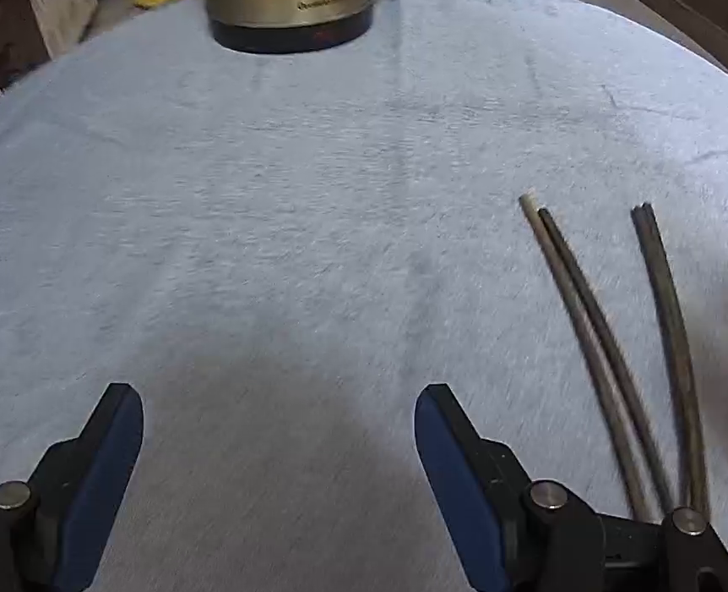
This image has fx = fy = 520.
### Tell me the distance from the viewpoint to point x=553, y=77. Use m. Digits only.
0.383

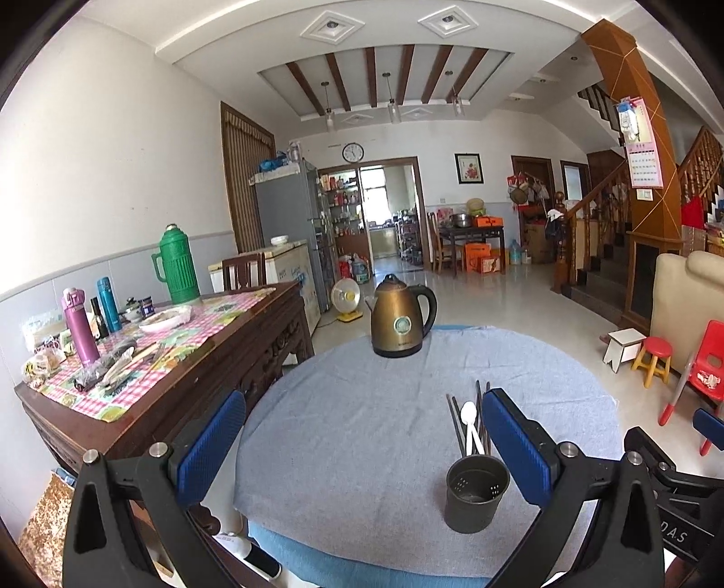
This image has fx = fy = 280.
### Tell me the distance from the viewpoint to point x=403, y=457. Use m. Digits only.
0.441

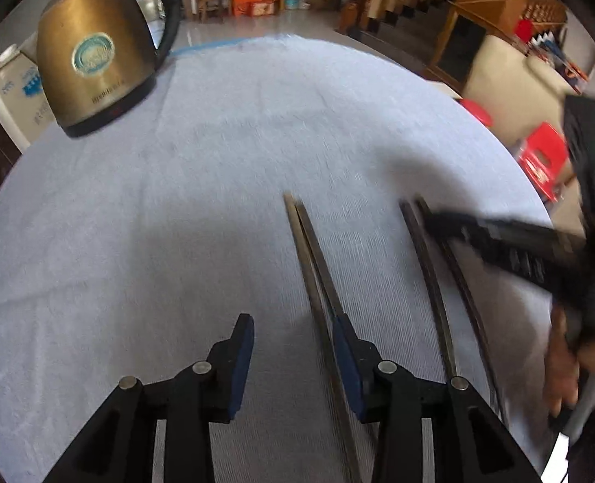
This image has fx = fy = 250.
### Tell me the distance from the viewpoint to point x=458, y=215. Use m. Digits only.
0.151

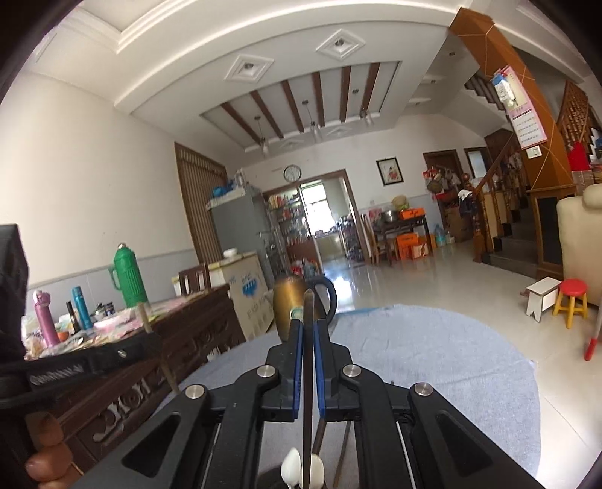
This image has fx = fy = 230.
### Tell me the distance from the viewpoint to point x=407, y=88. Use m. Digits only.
2.567

